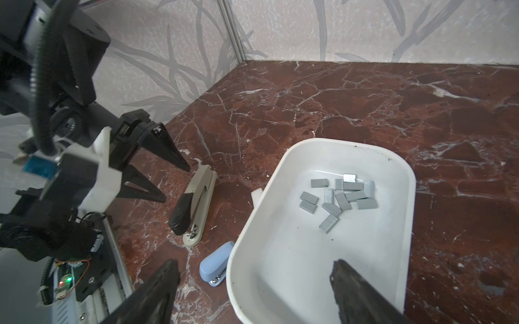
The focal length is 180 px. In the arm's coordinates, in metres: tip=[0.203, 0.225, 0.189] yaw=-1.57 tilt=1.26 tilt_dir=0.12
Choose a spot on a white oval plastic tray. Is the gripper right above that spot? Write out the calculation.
White oval plastic tray: pixel (373, 252)
Spot straight below the gripper: (301, 315)
Offset right in the image ≈ 0.101 m
Offset up in the image ≈ 0.054 m
Image right, in the arm's axes = (cos(yaw), sin(yaw)) = (cos(-1.57), sin(-1.57)) = (0.001, -1.000)
Image up, in the arm's axes = (-sin(yaw), cos(yaw)) = (1.000, 0.001)
Move = offset right × image right + offset up × image up = 0.101 × (0.001, -1.000) + 0.054 × (1.000, 0.001) = (0.054, -0.101) m
Goal = tip + move = (0.203, 0.225) + (0.054, -0.101) = (0.257, 0.124) m
Distance to move = √(0.054² + (-0.101)²) = 0.115 m
Lined up (within 0.02 m)? 0.115 ≥ 0.02, so no
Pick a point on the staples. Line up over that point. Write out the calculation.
Staples: pixel (341, 196)
Spot straight below the gripper: (301, 315)
Offset right in the image ≈ 0.088 m
Offset up in the image ≈ 0.133 m
Image right, in the arm's axes = (cos(yaw), sin(yaw)) = (cos(-1.57), sin(-1.57)) = (0.001, -1.000)
Image up, in the arm's axes = (-sin(yaw), cos(yaw)) = (1.000, 0.001)
Move = offset right × image right + offset up × image up = 0.088 × (0.001, -1.000) + 0.133 × (1.000, 0.001) = (0.133, -0.088) m
Goal = tip + move = (0.203, 0.225) + (0.133, -0.088) = (0.336, 0.137) m
Distance to move = √(0.133² + (-0.088)²) = 0.159 m
Lined up already (within 0.02 m)? 0.159 ≥ 0.02, so no
